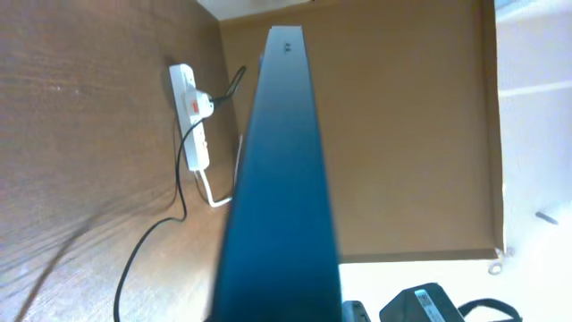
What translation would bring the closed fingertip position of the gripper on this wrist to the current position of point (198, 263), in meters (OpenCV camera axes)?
(-0.170, 0.164, 0.467)

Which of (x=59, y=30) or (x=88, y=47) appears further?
(x=88, y=47)

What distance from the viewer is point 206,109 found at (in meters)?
0.561

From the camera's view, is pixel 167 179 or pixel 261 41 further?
pixel 261 41

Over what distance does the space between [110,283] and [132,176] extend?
0.377 metres

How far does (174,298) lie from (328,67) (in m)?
0.736

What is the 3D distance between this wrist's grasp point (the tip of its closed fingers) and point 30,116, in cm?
30.3

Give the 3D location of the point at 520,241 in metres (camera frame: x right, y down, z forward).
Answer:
(2.041, 0.700, 2.502)

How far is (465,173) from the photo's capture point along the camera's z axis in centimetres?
88.1

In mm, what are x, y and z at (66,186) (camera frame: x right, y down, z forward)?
(-226, 25, 295)

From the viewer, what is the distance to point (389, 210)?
93.4 cm

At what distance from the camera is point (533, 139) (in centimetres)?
233.0

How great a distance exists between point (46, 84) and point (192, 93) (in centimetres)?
26.5

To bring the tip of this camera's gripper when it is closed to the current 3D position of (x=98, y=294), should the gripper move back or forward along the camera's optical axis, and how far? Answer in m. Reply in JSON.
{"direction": "back", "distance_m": 0.034}

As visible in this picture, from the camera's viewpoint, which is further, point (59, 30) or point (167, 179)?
point (167, 179)

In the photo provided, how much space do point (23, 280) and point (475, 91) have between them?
3.364ft

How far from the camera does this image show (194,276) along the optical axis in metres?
0.535

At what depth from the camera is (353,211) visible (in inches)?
37.53

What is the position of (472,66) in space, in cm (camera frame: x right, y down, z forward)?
(53.9, -27.5, 83.4)

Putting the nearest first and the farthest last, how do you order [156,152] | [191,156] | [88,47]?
[88,47]
[156,152]
[191,156]

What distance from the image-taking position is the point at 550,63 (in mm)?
2038

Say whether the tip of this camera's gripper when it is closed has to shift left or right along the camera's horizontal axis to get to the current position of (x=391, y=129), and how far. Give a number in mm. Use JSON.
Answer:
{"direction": "right", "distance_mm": 326}

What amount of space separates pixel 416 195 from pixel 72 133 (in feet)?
2.924

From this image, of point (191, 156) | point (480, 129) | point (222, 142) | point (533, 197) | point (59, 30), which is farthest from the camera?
point (533, 197)

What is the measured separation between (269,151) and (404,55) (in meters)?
0.922

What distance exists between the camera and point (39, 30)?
0.946ft

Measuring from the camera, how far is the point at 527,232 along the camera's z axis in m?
2.482
